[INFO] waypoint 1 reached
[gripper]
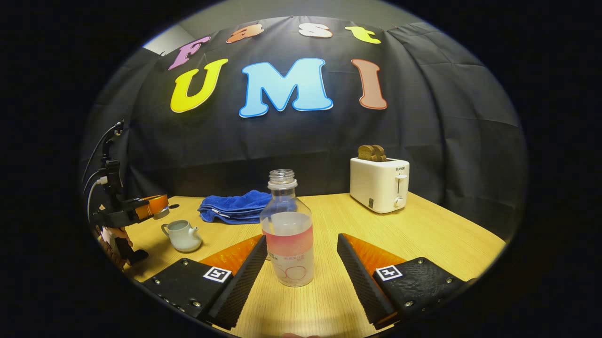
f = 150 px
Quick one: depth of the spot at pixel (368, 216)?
38.0 cm.
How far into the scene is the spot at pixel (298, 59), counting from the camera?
49.0 cm.
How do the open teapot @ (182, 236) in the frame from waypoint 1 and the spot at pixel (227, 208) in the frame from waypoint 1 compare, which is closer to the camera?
The open teapot @ (182, 236) in the frame from waypoint 1.
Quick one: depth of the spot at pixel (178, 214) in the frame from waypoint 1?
41.4 cm.
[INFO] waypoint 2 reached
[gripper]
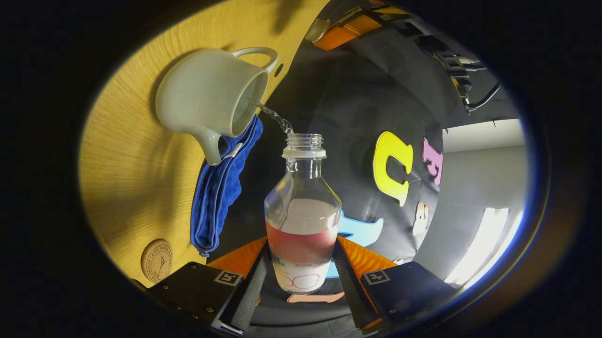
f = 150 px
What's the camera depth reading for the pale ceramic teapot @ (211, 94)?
6.1 cm.
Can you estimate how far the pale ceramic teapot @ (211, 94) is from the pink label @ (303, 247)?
11.9 cm.
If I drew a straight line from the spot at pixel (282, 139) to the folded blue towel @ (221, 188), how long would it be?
31.3 cm.
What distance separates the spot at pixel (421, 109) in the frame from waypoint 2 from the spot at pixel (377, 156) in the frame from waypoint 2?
78.8 cm.
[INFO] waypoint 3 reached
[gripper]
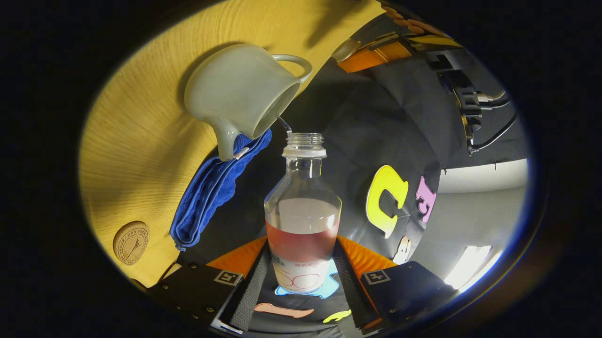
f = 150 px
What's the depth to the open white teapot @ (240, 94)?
7.0 cm.
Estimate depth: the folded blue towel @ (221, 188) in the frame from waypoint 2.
21.9 cm.
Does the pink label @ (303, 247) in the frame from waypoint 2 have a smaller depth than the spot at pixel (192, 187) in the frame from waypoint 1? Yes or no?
Yes.
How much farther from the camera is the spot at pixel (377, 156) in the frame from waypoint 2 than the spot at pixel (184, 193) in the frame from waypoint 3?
38.9 cm.
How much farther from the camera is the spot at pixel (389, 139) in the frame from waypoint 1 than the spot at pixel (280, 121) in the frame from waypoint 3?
7.6 cm.
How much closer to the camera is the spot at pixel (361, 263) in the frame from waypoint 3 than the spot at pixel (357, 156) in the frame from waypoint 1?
48.7 cm.
